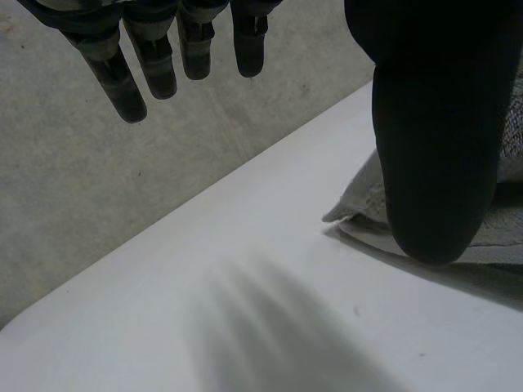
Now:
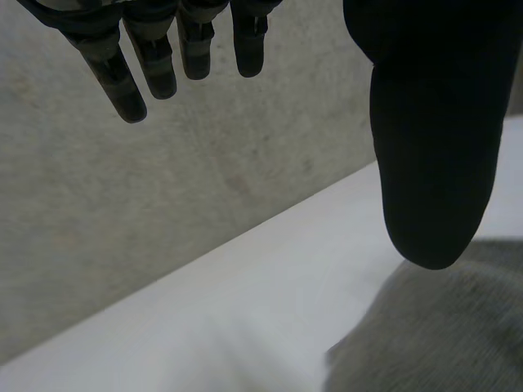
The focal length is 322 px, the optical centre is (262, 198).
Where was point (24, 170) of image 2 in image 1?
[26, 114]
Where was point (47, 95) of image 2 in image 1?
[33, 34]
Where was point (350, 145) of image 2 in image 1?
[347, 65]
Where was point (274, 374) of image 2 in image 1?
[285, 256]
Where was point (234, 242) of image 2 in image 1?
[239, 170]
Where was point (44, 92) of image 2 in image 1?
[29, 30]
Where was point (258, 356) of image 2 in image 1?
[270, 247]
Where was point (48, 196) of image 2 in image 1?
[54, 138]
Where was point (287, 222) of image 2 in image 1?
[288, 145]
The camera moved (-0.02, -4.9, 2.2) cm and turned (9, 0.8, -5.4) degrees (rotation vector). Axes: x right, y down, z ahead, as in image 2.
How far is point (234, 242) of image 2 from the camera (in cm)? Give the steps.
Match in image 1: (239, 170)
Lens distortion: small
Corrected for the turn = (239, 170) rotated by (-9, -0.8, 5.4) degrees = (235, 218)
Disparity in y = 218 − 242 = -24 px
Pixels from centre = 218 − 198 = 20 px
Depth = (focal length × move down − pixels from centre × move ahead) ÷ disparity = (322 × (-4.9) − 20 × 2.2) ÷ (-24) = (-1577.8 − 44) ÷ (-24) = -1621.8 ÷ (-24) = 67.6 cm
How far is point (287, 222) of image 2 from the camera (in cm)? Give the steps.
Match in image 1: (288, 145)
Lens distortion: small
Corrected for the turn = (288, 145) rotated by (-9, -0.8, 5.4) degrees = (286, 198)
Disparity in y = 198 − 222 = -24 px
Pixels from centre = 198 − 198 = 0 px
Depth = (focal length × move down − pixels from centre × move ahead) ÷ disparity = (322 × (-4.9) − 0 × 2.2) ÷ (-24) = (-1577.8 − 0) ÷ (-24) = -1577.8 ÷ (-24) = 65.7 cm
